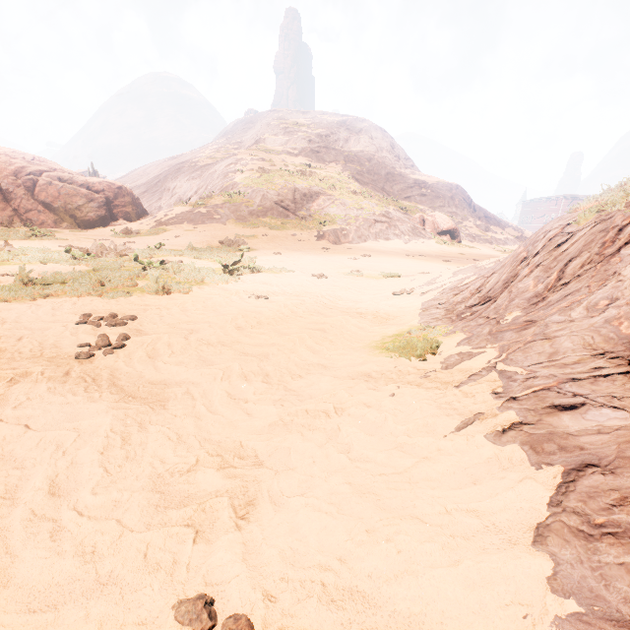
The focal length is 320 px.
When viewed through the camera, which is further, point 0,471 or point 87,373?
point 87,373

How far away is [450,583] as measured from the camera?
1.24m

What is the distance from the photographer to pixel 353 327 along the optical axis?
5.30 m

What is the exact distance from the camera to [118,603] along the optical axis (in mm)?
1370

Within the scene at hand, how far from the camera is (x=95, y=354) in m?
3.74

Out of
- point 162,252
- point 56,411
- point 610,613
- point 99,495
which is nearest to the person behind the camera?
point 610,613

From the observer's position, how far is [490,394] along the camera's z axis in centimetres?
234

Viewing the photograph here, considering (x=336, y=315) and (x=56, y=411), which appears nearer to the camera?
(x=56, y=411)

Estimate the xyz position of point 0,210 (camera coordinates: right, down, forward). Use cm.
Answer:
(-1908, -636, 1911)

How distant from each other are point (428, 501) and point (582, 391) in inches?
51.3

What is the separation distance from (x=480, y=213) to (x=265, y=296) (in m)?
64.3

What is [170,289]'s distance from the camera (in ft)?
21.9

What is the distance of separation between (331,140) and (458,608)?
6493 centimetres

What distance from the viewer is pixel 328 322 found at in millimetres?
5617

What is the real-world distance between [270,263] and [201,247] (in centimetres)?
470

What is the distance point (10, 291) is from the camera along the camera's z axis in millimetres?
5707

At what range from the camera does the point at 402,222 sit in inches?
1165

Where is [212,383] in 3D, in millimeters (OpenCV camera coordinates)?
(-1069, 711, 3273)

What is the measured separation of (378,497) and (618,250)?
3510 mm

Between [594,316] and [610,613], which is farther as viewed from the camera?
[594,316]

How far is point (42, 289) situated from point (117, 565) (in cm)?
674

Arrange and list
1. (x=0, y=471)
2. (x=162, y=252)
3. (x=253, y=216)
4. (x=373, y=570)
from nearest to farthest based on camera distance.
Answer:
(x=373, y=570)
(x=0, y=471)
(x=162, y=252)
(x=253, y=216)

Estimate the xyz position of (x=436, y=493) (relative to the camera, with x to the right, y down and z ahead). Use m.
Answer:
(0.63, 0.93, 1.63)
